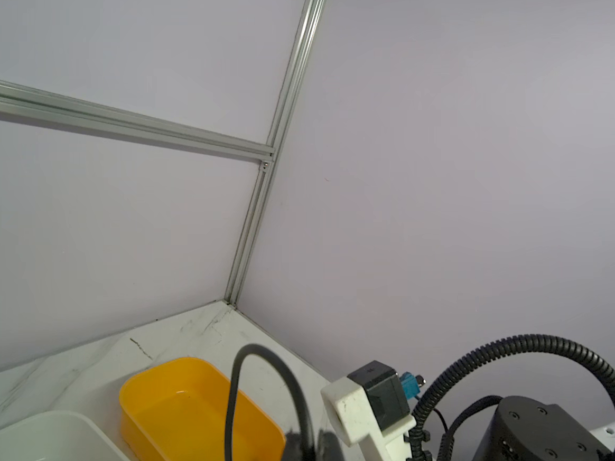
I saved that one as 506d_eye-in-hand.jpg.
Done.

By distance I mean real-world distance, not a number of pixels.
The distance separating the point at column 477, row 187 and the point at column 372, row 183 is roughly 21.4 cm.
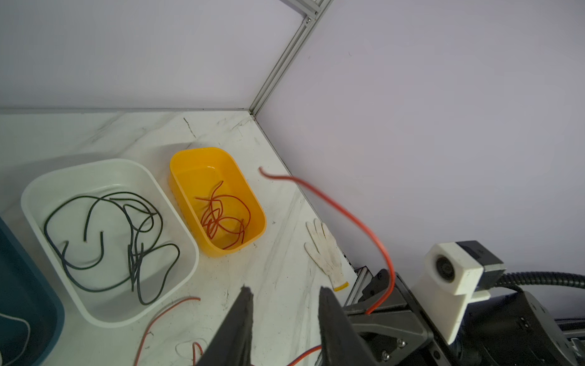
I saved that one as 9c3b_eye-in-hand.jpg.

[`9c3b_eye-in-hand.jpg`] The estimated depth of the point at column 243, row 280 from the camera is 47.7 cm.
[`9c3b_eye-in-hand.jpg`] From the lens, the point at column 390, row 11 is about 55.7 cm away.
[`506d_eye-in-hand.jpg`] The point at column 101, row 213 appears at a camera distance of 61.4 cm.
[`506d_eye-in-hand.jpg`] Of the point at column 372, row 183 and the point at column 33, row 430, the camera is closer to the point at column 33, row 430.
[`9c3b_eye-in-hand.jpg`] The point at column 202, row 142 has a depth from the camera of 60.4 cm.
